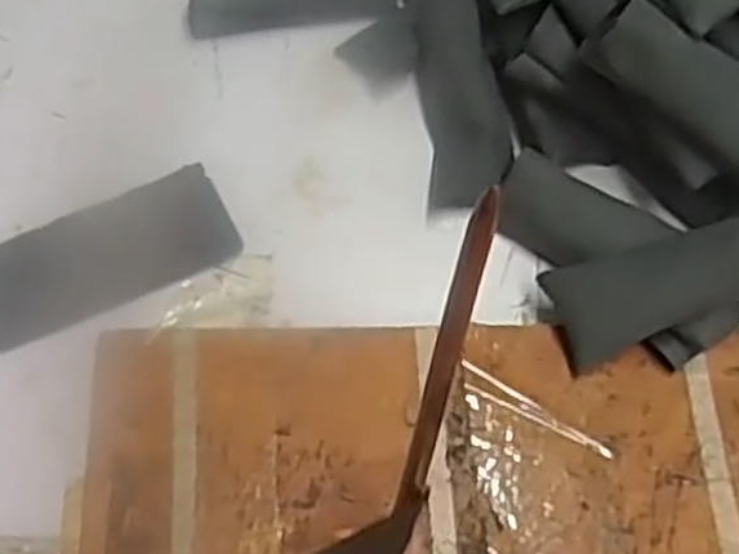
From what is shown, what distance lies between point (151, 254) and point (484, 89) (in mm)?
169

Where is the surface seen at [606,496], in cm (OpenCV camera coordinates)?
(9.0, 8.4, 38.4)

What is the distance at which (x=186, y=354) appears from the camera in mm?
394

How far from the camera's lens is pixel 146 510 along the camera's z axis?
365 mm

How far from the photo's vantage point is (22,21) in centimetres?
48.5

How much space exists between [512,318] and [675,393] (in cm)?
7.1

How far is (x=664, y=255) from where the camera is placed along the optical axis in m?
0.39

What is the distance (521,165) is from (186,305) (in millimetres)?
160

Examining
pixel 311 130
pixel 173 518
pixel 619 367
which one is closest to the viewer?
pixel 173 518

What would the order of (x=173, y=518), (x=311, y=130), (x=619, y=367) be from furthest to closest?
1. (x=311, y=130)
2. (x=619, y=367)
3. (x=173, y=518)

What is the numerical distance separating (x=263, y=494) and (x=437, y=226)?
14.9 centimetres

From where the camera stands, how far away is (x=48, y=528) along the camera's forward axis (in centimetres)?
37.0

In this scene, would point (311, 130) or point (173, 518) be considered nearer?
point (173, 518)

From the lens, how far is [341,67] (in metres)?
0.49

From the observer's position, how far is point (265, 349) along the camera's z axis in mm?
399

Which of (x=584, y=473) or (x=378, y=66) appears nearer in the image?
(x=584, y=473)

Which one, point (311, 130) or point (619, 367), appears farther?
point (311, 130)

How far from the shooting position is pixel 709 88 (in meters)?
0.40

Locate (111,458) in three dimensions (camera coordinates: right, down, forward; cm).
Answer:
(-10.3, 7.2, 37.5)

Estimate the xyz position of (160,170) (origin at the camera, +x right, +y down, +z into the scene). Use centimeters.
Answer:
(-9.9, -5.0, 44.5)

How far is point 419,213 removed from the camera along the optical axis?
0.45 meters

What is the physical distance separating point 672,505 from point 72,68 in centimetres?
33.9

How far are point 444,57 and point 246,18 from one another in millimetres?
110
